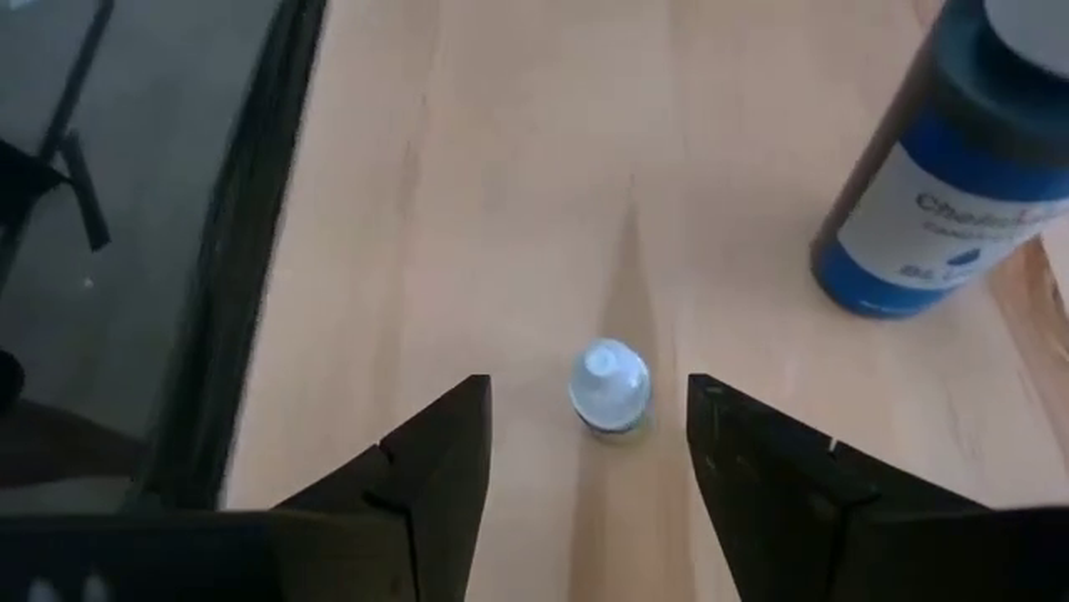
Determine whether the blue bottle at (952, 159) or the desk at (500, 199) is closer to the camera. Looking at the blue bottle at (952, 159) and the desk at (500, 199), what sits nearer the lens is the blue bottle.
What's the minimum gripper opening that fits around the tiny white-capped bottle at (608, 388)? Edge to edge, the tiny white-capped bottle at (608, 388) spans 17 mm.
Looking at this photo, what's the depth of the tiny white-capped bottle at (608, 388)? The tiny white-capped bottle at (608, 388) appears at a camera distance of 108 mm.
